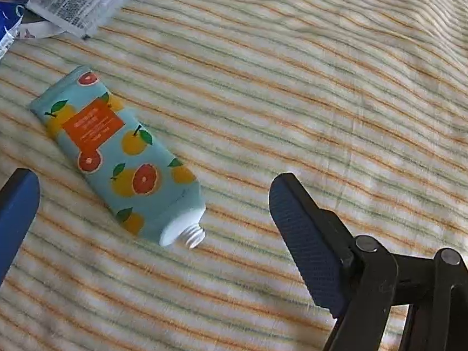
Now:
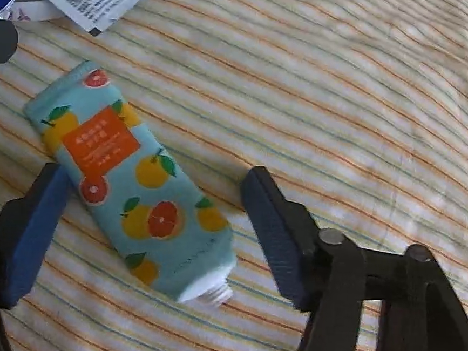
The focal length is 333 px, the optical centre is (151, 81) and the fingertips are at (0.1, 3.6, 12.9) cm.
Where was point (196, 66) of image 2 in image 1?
[168, 62]
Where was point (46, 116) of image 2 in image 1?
[49, 109]
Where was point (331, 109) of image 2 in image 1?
[284, 88]
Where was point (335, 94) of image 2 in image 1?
[287, 76]
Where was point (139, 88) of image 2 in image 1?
[123, 82]
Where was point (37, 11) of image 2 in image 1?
[40, 30]
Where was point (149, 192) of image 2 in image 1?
[132, 158]
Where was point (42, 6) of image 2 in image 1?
[44, 26]
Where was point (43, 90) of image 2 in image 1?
[47, 90]
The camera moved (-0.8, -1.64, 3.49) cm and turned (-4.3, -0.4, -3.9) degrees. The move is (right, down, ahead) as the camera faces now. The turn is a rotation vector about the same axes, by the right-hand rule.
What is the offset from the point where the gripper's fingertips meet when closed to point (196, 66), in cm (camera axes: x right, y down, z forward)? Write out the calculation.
Same point in image 1: (168, 62)
Lens distortion: small
Without the rotation = (168, 62) rotated by (4.3, 0.4, 3.9) degrees = (173, 38)
Disparity in y = 38 - 66 = -28 px
Pixels from centre = 38 - 81 = -43 px
Depth = (focal length · move down - pixels from centre · move ahead) / disparity = (333 · (-1.64) - (-43) · 3.49) / (-28) = (-546.12 - (-150.07)) / (-28) = -396.05 / (-28) = 14.1 cm
Right of the camera = (x - centre x) · depth / focal length = (196 - 151) · 14.1 / 333 = 1.9 cm
Down from the camera = (y - centre y) · depth / focal length = (66 - 81) · 14.1 / 333 = -0.6 cm
Offset = (right, down, depth) - fingertips = (1.9, -0.6, 14.1) - (0.1, 3.6, 12.9) = (1.8, -4.2, 1.2) cm
Between the fingers? no
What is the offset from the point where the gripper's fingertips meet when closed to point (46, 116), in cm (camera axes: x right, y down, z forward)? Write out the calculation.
Same point in image 1: (49, 109)
Lens distortion: small
Without the rotation = (49, 109) rotated by (4.3, 0.4, 3.9) degrees = (51, 77)
Disparity in y = 77 - 116 = -39 px
Pixels from centre = 77 - 81 = -4 px
Depth = (focal length · move down - pixels from centre · move ahead) / disparity = (333 · (-1.64) - (-4) · 3.49) / (-39) = (-546.12 - (-13.96)) / (-39) = -532.16 / (-39) = 13.6 cm
Right of the camera = (x - centre x) · depth / focal length = (46 - 151) · 13.6 / 333 = -4.3 cm
Down from the camera = (y - centre y) · depth / focal length = (116 - 81) · 13.6 / 333 = 1.4 cm
Offset = (right, down, depth) - fingertips = (-4.3, 1.4, 13.6) - (0.1, 3.6, 12.9) = (-4.4, -2.2, 0.7) cm
Between the fingers? no
